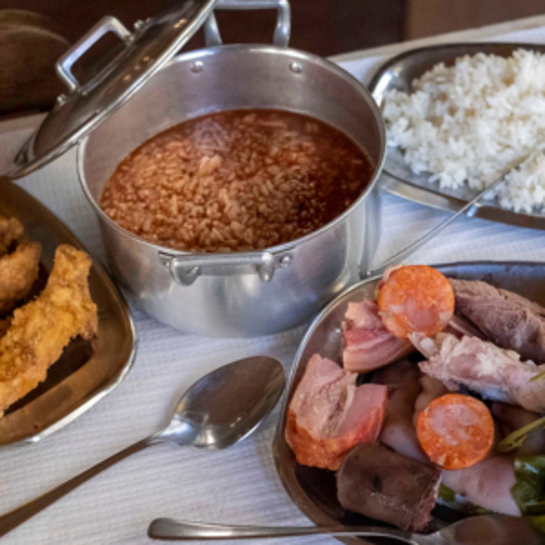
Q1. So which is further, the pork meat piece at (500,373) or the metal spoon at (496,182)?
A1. metal spoon

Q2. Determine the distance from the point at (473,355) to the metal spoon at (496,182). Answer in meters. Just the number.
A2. 0.164

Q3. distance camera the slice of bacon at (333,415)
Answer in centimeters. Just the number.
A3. 52.1

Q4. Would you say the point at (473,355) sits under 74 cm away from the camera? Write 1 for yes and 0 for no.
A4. 1

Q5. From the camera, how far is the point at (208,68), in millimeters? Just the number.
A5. 669

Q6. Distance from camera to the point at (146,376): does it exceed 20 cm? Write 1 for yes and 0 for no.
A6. 1

